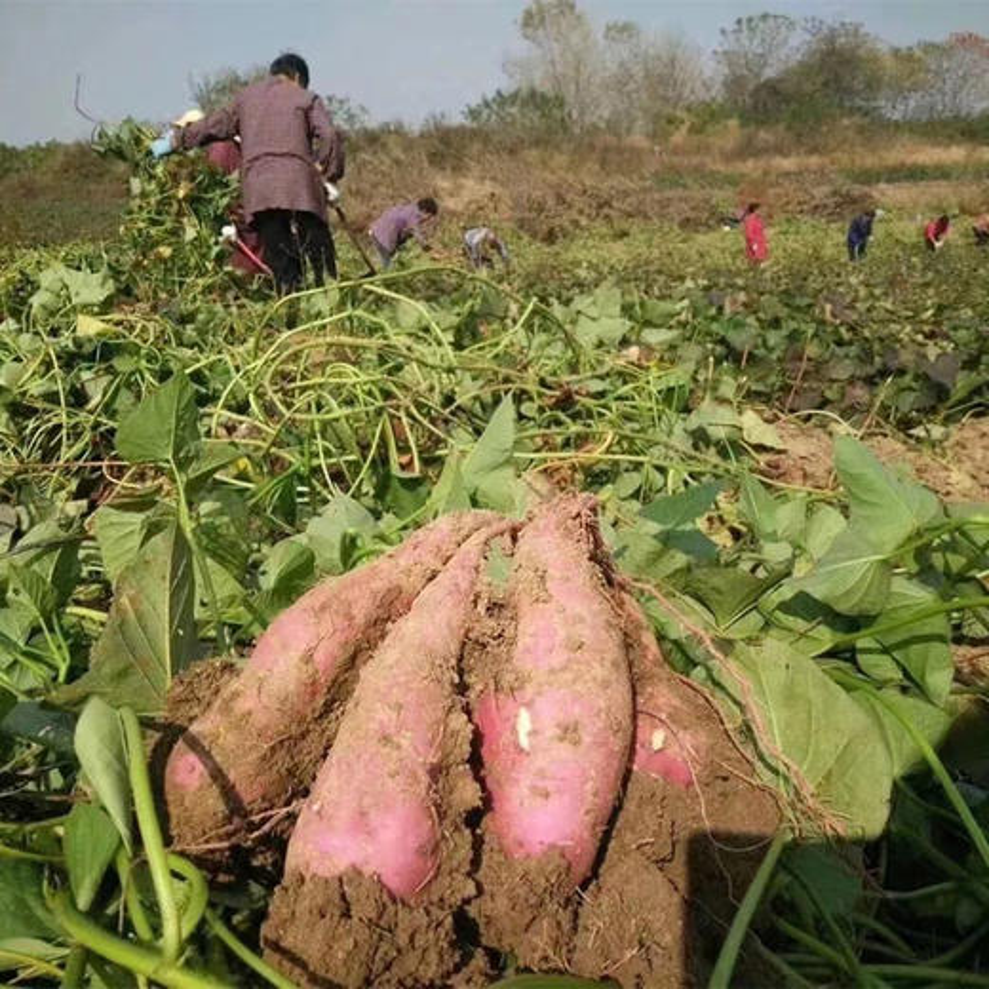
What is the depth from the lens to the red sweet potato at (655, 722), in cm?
90.0
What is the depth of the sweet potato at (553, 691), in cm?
85.4
